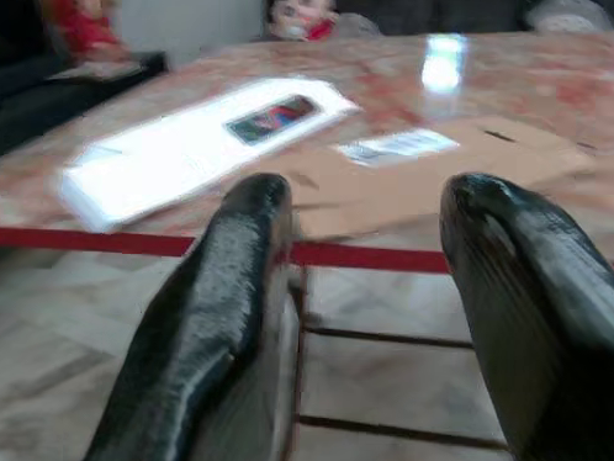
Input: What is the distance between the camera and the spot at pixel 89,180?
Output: 362 mm
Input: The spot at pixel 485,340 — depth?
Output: 83 mm
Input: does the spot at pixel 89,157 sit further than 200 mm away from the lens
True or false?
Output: True
